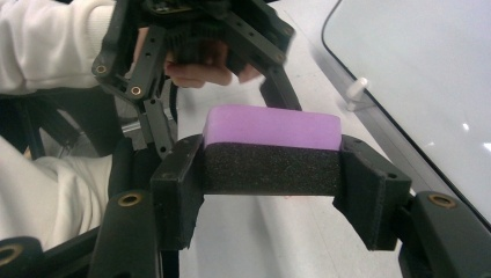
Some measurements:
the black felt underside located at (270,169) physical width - 1.7 centimetres
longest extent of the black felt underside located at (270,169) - 4.8 centimetres
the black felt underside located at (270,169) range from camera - 8.7 centimetres
